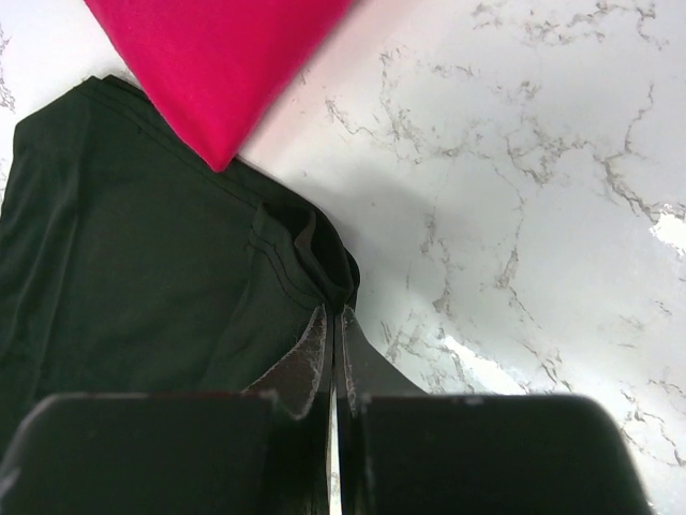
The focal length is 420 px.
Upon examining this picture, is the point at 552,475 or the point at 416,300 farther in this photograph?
the point at 416,300

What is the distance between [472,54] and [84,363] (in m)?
0.305

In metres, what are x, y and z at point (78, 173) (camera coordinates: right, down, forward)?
(-0.167, -0.054, 0.264)

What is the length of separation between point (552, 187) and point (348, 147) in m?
0.085

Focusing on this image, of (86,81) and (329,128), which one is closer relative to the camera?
(329,128)

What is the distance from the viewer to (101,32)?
0.267 meters

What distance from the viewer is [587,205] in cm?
14.3

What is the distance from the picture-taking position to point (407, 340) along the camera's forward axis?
0.605 feet

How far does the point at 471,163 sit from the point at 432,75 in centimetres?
3.8

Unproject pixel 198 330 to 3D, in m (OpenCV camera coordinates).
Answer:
(-0.079, 0.040, 0.233)

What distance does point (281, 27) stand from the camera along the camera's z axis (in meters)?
0.167

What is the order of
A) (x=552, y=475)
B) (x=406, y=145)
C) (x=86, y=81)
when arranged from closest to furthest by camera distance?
(x=552, y=475) < (x=406, y=145) < (x=86, y=81)

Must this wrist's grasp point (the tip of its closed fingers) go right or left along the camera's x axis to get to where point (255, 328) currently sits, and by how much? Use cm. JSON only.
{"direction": "left", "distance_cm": 4.0}

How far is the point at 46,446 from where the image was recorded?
0.032 m

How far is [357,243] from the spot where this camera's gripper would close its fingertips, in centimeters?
5.1

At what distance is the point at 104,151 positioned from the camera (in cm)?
25.6

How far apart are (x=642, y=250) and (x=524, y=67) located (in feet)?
0.244

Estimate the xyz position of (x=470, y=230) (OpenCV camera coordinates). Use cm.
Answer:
(5.1, -1.1, 16.5)

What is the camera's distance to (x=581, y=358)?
150 millimetres

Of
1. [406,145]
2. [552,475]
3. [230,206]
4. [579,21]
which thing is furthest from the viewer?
[230,206]

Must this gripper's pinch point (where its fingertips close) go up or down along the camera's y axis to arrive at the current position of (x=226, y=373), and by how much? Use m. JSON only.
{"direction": "down", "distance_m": 0.041}

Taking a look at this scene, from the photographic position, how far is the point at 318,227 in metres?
0.194

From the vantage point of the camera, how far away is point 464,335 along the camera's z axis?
0.561 feet

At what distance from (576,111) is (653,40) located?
27 mm

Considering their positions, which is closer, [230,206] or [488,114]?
[488,114]

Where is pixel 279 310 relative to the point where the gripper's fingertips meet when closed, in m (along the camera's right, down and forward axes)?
(-0.027, 0.004, 0.050)

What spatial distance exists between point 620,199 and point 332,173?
113 millimetres
